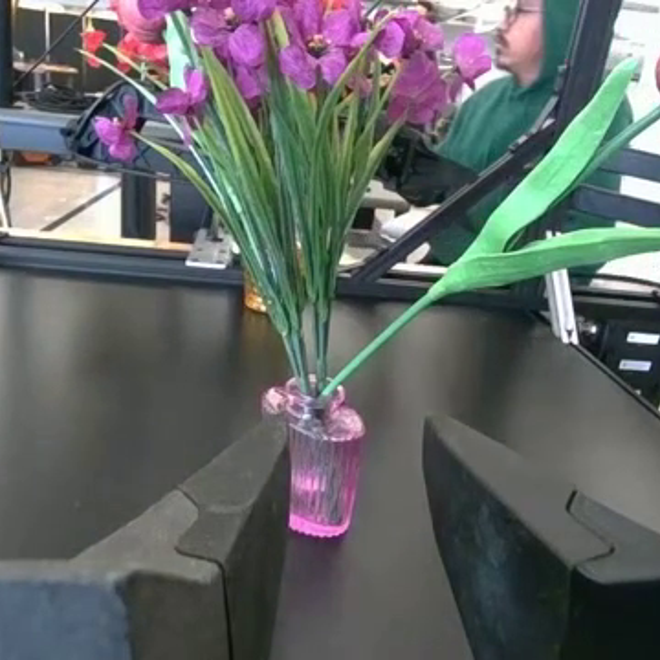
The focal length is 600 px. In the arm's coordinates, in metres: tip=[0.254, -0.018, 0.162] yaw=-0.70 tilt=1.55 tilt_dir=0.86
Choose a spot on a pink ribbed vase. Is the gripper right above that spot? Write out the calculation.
Pink ribbed vase: pixel (323, 422)
Spot straight below the gripper: below the picture
Gap right in the picture ≈ 0.011 m
Gap up in the picture ≈ 0.183 m
Picture right, in the arm's axes = (cos(yaw), sin(yaw)) = (cos(-0.70), sin(-0.70)) = (0.765, -0.644)
Picture up, in the arm's axes = (-sin(yaw), cos(yaw)) = (0.644, 0.765)
Move = gap right * picture right + gap up * picture up = 0.011 * (0.765, -0.644) + 0.183 * (0.644, 0.765) = (0.126, 0.133) m
Target = tip + move = (0.254, -0.018) + (0.126, 0.133) = (0.380, 0.115) m
Distance to move = sqrt(0.126^2 + 0.133^2) = 0.183 m
Lined up (within 0.02 m)? 0.183 >= 0.02, so no
